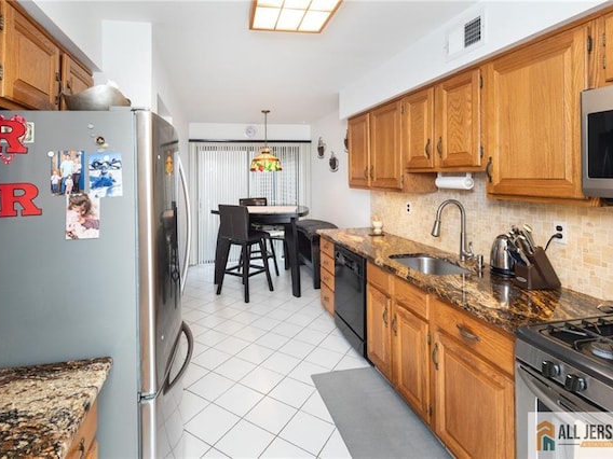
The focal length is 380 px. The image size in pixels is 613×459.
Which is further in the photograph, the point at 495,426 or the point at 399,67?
the point at 399,67

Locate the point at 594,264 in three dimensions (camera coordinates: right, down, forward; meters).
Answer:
(1.33, 0.16, 1.71)

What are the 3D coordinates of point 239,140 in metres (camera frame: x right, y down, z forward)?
(-1.20, -1.60, 6.86)

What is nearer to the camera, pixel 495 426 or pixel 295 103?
pixel 495 426

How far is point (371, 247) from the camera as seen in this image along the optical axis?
3.10m

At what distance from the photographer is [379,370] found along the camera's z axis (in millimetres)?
2697

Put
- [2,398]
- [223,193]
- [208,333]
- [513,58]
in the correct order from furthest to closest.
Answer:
[223,193] → [208,333] → [513,58] → [2,398]

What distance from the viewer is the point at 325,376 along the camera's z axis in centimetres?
281

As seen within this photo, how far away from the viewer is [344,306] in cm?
335

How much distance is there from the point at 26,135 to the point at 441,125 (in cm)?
216

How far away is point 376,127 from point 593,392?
9.18 feet

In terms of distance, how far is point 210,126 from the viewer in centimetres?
676

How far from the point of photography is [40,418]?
40.5 inches

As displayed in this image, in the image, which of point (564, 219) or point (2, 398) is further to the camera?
point (564, 219)

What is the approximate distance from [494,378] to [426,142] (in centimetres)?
164

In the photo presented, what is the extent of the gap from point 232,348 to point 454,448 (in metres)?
2.06

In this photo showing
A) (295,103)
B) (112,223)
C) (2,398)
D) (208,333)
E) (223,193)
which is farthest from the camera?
(223,193)

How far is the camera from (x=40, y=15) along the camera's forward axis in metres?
1.67

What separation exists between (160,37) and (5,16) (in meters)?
1.33

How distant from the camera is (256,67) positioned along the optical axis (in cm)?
346

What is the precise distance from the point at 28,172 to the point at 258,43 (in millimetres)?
2007

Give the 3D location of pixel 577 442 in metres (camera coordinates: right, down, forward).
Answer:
(0.81, 0.63, 1.10)

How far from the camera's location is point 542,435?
125cm
